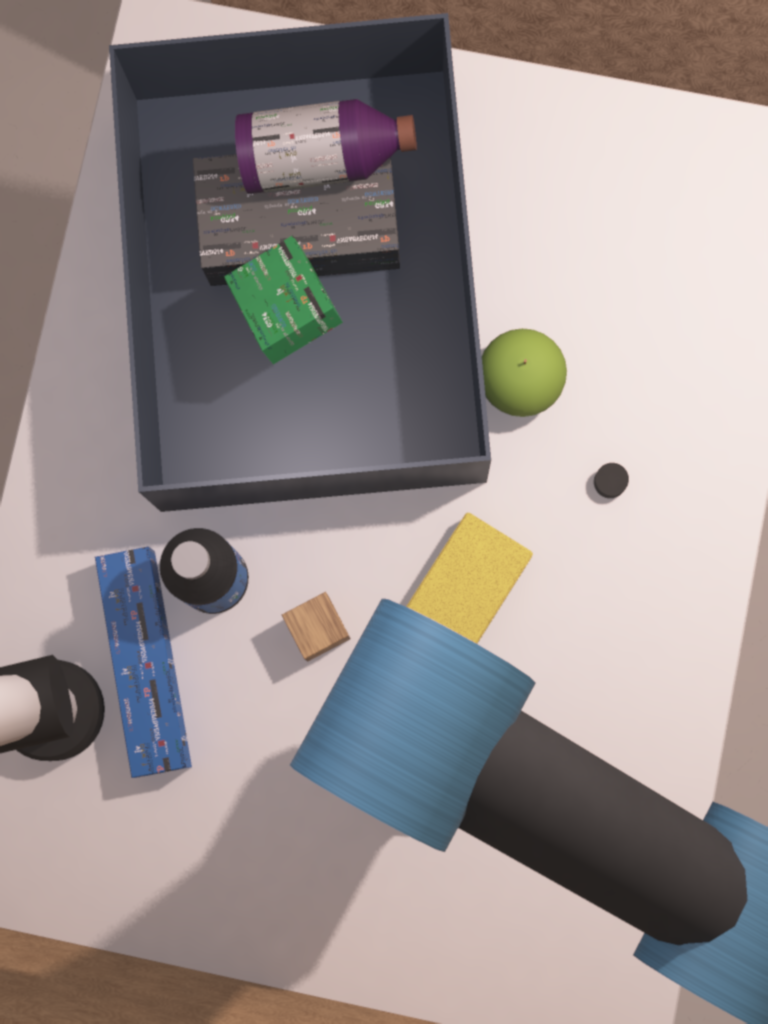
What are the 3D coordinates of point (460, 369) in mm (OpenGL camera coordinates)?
(71, 131, -1547)

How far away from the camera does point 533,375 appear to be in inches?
58.02

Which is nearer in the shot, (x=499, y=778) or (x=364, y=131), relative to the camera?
(x=499, y=778)

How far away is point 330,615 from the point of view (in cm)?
147.6

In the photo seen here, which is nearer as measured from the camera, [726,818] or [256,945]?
[726,818]

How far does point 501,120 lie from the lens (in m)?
1.58

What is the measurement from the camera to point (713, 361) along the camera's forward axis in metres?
1.54

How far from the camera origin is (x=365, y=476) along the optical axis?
4.732 ft

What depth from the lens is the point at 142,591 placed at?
58.73 inches

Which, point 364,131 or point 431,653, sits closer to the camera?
point 431,653

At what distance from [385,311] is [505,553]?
0.837 feet

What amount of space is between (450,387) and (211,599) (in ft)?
1.01

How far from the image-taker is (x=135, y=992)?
130.7cm

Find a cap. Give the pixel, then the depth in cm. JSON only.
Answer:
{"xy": [611, 480], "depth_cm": 151.2}

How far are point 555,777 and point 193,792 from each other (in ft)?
1.92

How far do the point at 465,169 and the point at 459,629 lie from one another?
17.16 inches

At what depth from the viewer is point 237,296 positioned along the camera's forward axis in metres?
1.47

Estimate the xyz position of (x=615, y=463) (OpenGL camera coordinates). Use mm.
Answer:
(209, 44, -1514)
